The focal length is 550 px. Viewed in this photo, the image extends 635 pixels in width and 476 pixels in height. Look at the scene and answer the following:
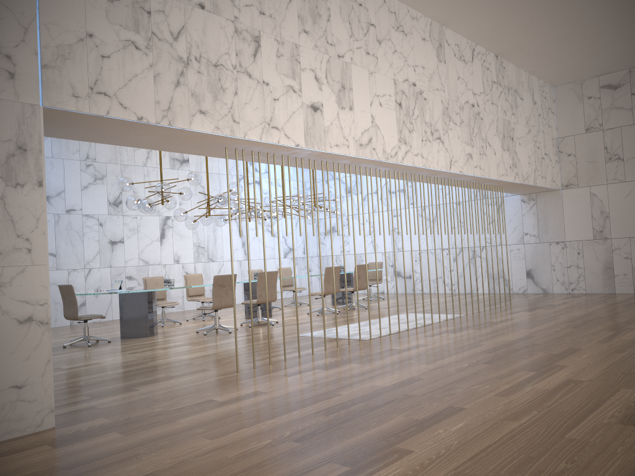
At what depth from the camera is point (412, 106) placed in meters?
8.42

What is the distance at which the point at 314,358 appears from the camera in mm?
6509

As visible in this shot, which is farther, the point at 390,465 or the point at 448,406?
the point at 448,406

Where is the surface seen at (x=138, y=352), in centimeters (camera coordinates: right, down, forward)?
(-253, 162, 778)

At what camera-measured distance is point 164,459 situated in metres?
3.38

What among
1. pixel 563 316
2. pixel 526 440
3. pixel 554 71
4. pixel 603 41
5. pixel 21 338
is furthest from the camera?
pixel 554 71

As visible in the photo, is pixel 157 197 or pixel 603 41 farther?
pixel 157 197

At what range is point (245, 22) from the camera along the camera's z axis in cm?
598

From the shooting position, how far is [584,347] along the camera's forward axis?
624 cm

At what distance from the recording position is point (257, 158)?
706 cm

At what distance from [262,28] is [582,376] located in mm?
4817

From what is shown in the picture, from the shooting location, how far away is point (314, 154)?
6.95 m

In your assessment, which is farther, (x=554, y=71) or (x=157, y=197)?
(x=157, y=197)

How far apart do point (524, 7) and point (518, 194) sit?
232 inches

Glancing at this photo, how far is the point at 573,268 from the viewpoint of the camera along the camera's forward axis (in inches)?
515

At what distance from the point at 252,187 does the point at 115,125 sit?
11546mm

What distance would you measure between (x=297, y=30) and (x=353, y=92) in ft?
3.82

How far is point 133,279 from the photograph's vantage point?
1346cm

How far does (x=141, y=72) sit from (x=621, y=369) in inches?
203

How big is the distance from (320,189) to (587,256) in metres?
8.58

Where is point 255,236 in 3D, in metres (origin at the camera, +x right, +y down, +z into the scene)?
(-1.87, -0.05, 16.50)

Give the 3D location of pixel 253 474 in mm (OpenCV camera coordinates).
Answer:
(-357, 1316, 3060)

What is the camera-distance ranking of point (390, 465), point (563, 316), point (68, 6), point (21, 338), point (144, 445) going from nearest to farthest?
point (390, 465) < point (144, 445) < point (21, 338) < point (68, 6) < point (563, 316)
